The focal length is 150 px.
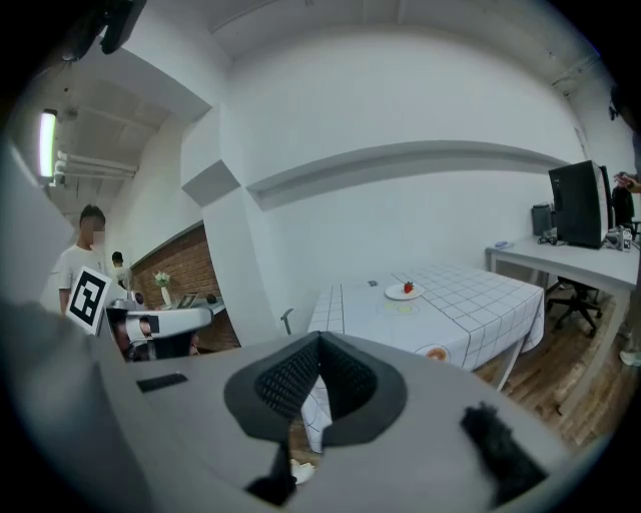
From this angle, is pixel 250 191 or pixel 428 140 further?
pixel 250 191

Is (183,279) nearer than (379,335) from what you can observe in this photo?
No

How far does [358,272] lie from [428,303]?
529 millimetres

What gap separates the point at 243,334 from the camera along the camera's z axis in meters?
0.968

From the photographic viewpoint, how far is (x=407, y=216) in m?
0.834

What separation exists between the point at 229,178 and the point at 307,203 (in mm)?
498

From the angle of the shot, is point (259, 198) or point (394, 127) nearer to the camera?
point (394, 127)

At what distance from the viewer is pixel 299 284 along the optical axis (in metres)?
1.027

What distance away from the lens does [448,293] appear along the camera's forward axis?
17.59 inches

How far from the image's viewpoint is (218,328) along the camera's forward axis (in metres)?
1.244

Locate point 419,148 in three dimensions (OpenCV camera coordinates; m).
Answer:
(0.574, -0.640, 0.683)

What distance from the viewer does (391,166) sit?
0.797 meters

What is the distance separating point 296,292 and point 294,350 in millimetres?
992

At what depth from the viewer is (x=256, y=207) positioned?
2.999 ft

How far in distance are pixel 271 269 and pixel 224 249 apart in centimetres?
33.3

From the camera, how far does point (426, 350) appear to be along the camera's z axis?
10.16 inches

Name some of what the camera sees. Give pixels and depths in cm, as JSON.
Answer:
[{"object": "strawberry", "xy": [409, 287], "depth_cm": 54.0}]

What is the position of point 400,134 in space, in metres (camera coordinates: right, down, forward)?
(0.429, -0.670, 0.634)
